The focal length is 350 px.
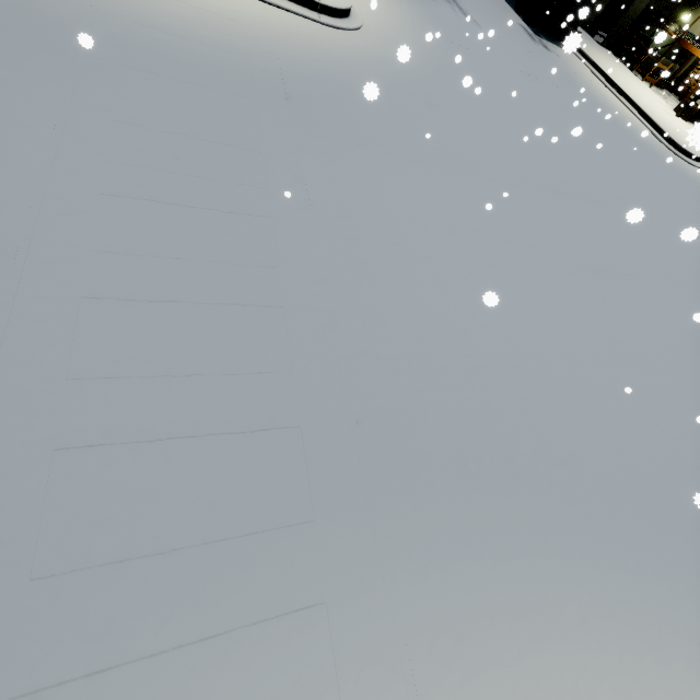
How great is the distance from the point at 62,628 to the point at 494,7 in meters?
26.2

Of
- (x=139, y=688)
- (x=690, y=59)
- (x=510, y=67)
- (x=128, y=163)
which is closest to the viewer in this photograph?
(x=139, y=688)

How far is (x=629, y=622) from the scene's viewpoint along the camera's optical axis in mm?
3508

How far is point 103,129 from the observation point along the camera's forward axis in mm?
4340

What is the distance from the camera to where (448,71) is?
10133 mm

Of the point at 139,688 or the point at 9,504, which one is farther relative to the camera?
the point at 9,504

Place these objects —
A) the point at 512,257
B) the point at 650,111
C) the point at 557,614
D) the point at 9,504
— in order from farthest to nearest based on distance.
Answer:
the point at 650,111 > the point at 512,257 > the point at 557,614 > the point at 9,504

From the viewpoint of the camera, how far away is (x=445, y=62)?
10.4m

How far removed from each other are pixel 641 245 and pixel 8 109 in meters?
12.0

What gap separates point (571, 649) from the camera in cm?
317

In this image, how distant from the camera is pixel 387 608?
2.83 metres

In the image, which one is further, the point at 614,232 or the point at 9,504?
the point at 614,232

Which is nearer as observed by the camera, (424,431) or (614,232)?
(424,431)

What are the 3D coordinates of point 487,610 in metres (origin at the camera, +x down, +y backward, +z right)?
(2.30, -3.09, 1.21)

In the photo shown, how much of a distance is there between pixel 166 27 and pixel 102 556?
7.98 metres

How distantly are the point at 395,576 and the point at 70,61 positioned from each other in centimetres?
738

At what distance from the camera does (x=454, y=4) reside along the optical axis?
1471cm

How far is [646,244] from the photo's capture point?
8812 mm

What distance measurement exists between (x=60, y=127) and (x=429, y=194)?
209 inches

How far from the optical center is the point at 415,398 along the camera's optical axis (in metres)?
3.97

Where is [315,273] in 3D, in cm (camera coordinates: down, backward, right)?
(-95, -436, -43)

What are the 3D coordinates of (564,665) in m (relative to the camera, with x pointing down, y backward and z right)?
(2.78, -3.08, 1.89)

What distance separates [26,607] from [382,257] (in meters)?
4.74
